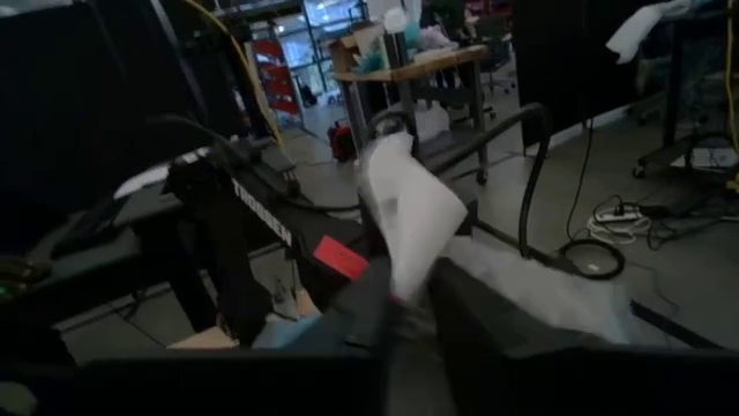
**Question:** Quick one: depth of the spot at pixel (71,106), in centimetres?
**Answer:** roughly 201.1 centimetres

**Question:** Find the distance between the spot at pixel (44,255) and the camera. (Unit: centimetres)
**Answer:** roughly 96.1 centimetres

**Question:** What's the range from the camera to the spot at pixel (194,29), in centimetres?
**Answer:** roughly 103.6 centimetres

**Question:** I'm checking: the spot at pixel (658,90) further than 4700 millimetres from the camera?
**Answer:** no

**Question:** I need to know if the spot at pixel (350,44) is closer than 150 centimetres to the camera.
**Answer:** no

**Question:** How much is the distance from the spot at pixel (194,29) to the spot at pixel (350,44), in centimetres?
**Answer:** roughly 214.4 centimetres

